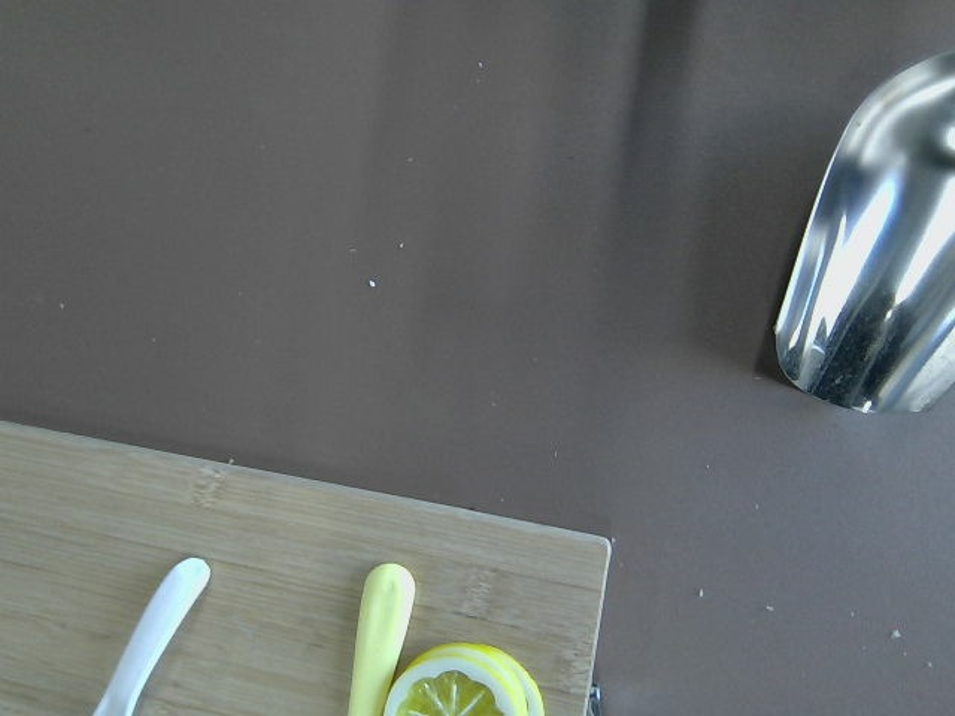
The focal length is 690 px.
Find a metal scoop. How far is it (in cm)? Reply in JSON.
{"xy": [867, 313], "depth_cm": 28.2}
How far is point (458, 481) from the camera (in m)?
0.322
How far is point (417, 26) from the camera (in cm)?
34.2
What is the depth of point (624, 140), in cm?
32.3
